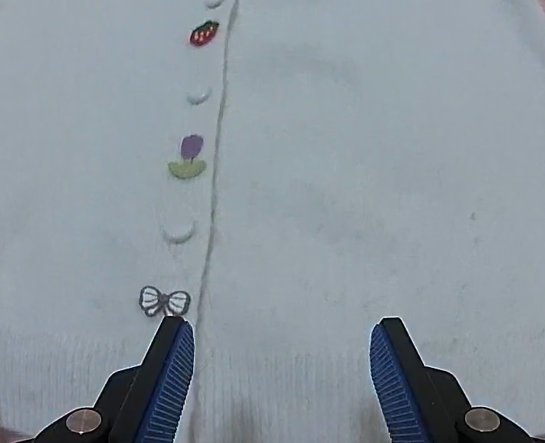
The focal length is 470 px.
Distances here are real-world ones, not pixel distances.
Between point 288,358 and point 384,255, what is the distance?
6.5 cm

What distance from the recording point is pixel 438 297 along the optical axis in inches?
7.99

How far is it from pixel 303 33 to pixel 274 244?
0.147m

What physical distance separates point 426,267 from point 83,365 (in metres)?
0.166

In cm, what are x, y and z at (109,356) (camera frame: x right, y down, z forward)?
(-7.5, 6.2, 20.0)

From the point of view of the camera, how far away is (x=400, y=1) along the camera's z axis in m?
0.295

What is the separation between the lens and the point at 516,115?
0.806 feet

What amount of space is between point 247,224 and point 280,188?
0.084ft

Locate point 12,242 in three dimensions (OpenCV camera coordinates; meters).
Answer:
(-0.143, 0.012, 0.232)

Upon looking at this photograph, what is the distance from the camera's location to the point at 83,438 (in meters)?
0.073

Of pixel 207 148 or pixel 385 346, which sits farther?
pixel 207 148

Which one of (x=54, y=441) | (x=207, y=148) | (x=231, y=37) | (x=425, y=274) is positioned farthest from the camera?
(x=231, y=37)

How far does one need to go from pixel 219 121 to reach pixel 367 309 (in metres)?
0.128

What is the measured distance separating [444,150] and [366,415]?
0.141 meters

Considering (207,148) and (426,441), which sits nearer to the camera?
(426,441)

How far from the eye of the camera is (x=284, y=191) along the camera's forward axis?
0.764 feet

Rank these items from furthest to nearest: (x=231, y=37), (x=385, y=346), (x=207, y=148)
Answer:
(x=231, y=37), (x=207, y=148), (x=385, y=346)

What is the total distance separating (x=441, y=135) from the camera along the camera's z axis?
243mm

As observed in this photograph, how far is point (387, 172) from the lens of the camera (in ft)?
0.770

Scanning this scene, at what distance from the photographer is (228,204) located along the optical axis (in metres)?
0.231

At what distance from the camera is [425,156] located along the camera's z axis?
23.8 cm

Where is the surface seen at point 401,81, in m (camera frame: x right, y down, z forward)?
(0.076, -0.082, 0.262)
